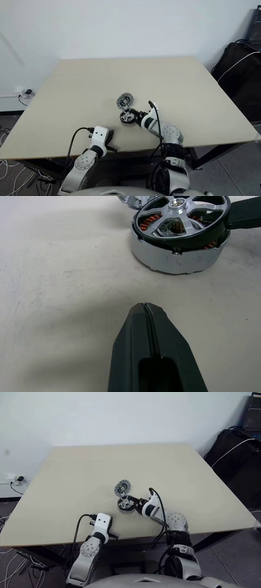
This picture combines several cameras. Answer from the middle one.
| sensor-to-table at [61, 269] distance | 0.16 meters |
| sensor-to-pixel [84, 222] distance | 0.22 meters |
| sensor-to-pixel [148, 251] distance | 0.14 meters |
